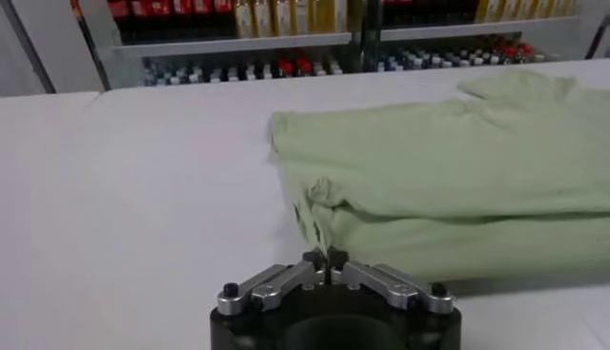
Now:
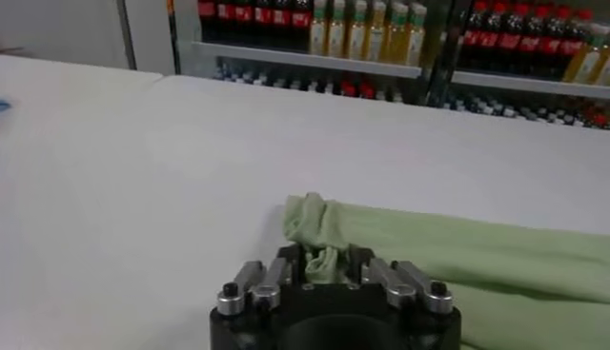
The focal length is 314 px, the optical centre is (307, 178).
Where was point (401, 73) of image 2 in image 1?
[333, 41]
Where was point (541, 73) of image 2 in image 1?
[457, 19]
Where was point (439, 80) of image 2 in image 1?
[370, 41]
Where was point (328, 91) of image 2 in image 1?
[266, 73]
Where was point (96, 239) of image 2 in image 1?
[98, 264]
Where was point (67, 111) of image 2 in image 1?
[10, 151]
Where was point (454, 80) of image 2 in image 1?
[383, 39]
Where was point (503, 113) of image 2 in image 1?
[431, 62]
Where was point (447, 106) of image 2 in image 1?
[381, 64]
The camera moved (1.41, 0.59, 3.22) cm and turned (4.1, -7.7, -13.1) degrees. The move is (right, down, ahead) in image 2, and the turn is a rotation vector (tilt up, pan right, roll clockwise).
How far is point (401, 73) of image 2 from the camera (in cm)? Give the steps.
Match in image 1: (333, 41)
Lens distortion: small
With the camera's turn undone = (333, 41) rotated by (-4.1, 7.7, 13.1) degrees = (403, 78)
Shift in y = 78 - 73 = 5 px, too small to triangulate
Depth by eye ≈ 119.4 cm
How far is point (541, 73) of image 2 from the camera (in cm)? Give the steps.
Match in image 1: (457, 19)
Lens distortion: small
With the camera's turn undone = (457, 19) rotated by (-4.1, 7.7, 13.1) degrees = (539, 79)
Shift in y = 79 - 73 = 6 px, too small to triangulate
Depth by eye ≈ 117.8 cm
